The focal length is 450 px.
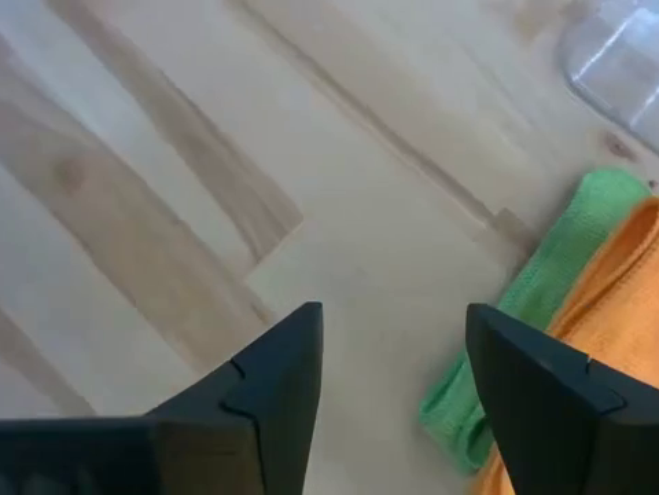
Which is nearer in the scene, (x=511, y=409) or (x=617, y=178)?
(x=511, y=409)

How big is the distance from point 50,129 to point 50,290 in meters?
0.082

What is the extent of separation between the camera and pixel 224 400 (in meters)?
0.062

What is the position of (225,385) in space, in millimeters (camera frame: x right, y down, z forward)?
(-15, 20, 66)

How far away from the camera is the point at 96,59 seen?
9.47 inches

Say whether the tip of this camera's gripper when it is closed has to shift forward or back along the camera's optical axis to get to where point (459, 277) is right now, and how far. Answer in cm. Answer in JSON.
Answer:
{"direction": "forward", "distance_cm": 9.9}

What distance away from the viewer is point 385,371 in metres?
0.204

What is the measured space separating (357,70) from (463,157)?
0.069 metres

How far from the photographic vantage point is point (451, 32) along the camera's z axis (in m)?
0.224

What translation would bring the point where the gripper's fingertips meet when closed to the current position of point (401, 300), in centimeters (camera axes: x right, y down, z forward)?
(1.5, 0.6, 10.0)

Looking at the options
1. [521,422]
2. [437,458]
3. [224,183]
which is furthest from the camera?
[224,183]

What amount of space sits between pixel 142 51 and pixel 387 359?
20.0 cm

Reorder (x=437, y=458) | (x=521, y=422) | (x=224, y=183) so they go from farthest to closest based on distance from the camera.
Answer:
(x=224, y=183) > (x=437, y=458) > (x=521, y=422)

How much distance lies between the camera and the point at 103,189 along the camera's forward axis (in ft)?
0.752

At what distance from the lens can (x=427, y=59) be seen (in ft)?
0.733

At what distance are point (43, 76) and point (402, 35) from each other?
18.7cm

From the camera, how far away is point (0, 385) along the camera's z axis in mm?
220

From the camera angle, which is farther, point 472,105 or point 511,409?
point 472,105

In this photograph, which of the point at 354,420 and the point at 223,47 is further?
the point at 223,47

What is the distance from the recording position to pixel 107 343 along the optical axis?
0.714 ft

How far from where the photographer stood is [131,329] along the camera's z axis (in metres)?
0.218

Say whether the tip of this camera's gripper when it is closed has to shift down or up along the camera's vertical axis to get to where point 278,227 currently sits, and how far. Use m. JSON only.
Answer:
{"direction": "up", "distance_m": 0.028}

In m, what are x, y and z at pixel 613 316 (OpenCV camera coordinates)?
(0.116, 0.028, 0.172)

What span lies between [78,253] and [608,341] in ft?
0.798

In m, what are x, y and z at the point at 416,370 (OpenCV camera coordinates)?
(0.040, 0.057, 0.203)

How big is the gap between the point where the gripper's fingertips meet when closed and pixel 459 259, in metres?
0.109

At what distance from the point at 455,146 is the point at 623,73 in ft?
0.313
